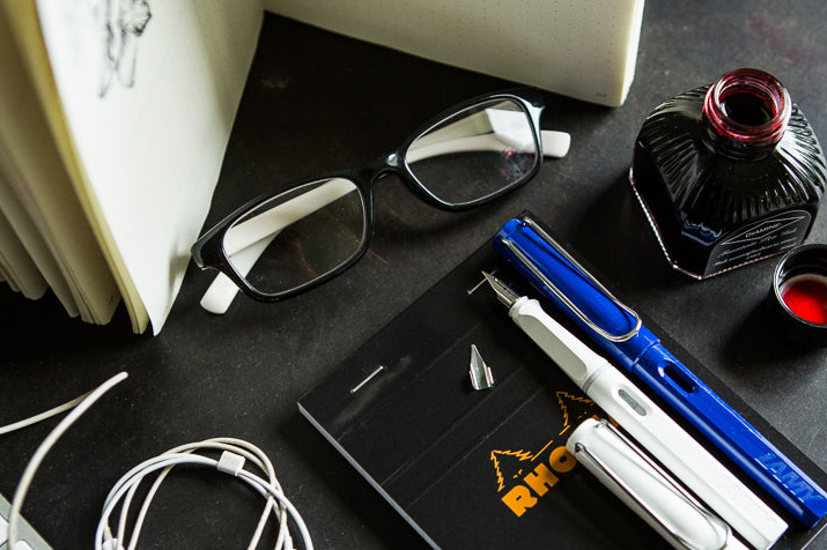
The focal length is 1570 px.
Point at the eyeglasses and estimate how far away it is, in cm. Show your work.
Pixel: (345, 198)
Endpoints: (202, 302), (560, 132)
Size in pixels = √((560 - 202)² + (302 - 132)²) = 396 px
Real size ≈ 13.2 cm
Distance from the camera = focal length × real size / size in pixels = 1570 × 13.2 / 396 = 52.3 cm
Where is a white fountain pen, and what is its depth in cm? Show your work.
Pixel: (647, 425)
Endpoints: (485, 275), (774, 541)
Size in pixels = √((774 - 485)² + (541 - 275)²) = 393 px
Real size ≈ 11.9 cm
Distance from the camera = focal length × real size / size in pixels = 1570 × 11.9 / 393 = 47.5 cm
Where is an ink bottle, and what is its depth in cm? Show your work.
Pixel: (728, 173)
Endpoints: (681, 270), (774, 79)
Size in pixels = √((774 - 681)² + (270 - 79)²) = 212 px
Real size ≈ 6.6 cm
Distance from the camera = focal length × real size / size in pixels = 1570 × 6.6 / 212 = 48.9 cm
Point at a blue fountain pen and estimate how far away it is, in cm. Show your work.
Pixel: (656, 365)
Endpoints: (503, 227), (822, 515)
Size in pixels = √((822 - 503)² + (515 - 227)²) = 430 px
Real size ≈ 13.3 cm
Distance from the camera = focal length × real size / size in pixels = 1570 × 13.3 / 430 = 48.6 cm
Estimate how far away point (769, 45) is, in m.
0.547
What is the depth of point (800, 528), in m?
0.472
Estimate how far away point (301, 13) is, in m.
0.556
